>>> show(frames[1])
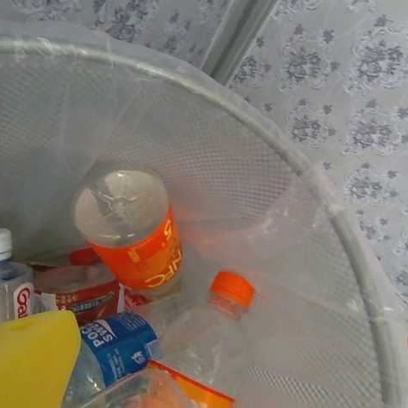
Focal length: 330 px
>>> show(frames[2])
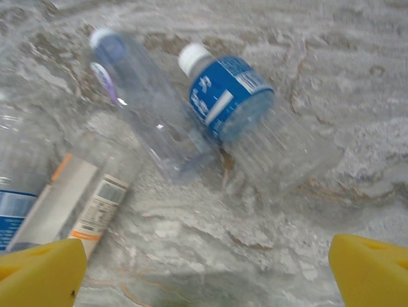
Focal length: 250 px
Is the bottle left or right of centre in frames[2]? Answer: right
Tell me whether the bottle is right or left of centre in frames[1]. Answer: left
